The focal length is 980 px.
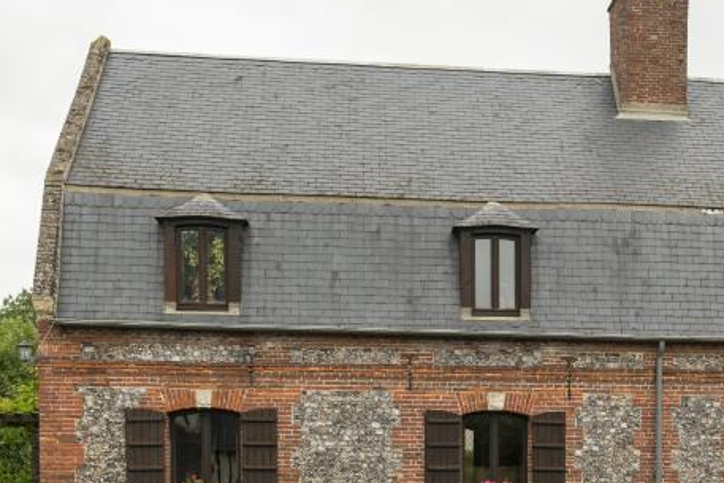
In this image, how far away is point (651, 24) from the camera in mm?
18780

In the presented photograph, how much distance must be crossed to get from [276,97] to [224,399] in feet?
21.0

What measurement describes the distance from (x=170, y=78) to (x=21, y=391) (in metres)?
8.97

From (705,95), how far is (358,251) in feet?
27.4

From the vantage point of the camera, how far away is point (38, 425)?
16302 mm

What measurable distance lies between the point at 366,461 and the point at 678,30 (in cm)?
1029

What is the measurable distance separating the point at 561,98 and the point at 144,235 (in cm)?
842

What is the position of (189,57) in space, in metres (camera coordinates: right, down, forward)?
(-3.27, -3.55, 20.39)

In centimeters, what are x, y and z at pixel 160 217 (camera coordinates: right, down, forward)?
(-307, -34, 1615)

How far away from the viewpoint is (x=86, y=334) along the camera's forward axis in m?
15.9

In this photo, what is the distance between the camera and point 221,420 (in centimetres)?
1602

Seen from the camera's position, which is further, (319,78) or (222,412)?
(319,78)

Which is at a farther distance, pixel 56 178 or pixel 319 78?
pixel 319 78

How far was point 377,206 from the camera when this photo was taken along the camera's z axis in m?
16.6

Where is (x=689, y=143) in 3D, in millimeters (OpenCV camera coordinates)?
(6176, -1886, 17958)

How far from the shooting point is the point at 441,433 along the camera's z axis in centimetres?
1546

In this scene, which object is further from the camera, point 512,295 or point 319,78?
point 319,78

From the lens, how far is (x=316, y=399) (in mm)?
15733

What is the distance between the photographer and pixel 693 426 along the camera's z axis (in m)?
15.2

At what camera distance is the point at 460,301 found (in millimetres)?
15799

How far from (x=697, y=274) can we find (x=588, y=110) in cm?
475
